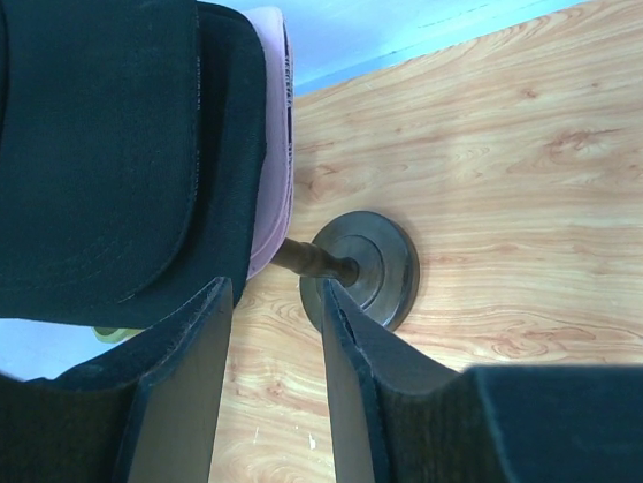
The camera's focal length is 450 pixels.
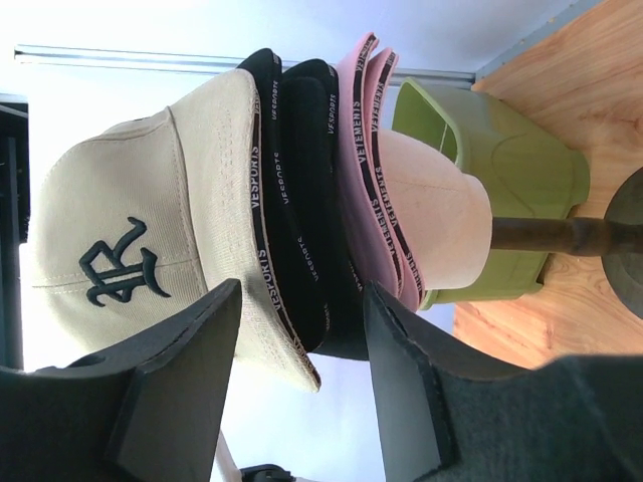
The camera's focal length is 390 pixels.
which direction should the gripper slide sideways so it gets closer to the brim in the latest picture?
left
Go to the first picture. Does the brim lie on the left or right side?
left
